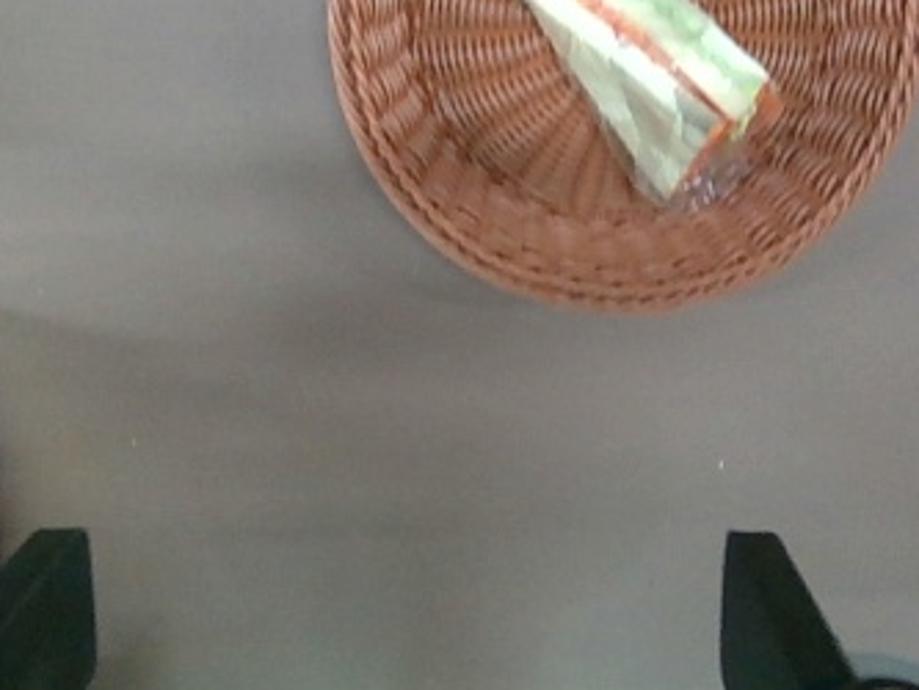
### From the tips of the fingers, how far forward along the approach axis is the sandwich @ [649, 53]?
12.7 inches.

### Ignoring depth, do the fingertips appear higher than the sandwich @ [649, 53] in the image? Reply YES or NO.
NO.

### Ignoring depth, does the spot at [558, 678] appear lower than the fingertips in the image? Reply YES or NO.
YES.

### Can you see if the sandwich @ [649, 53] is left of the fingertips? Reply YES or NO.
NO.

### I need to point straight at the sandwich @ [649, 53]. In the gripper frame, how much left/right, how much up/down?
Right: 3.2 inches; up: 2.6 inches.

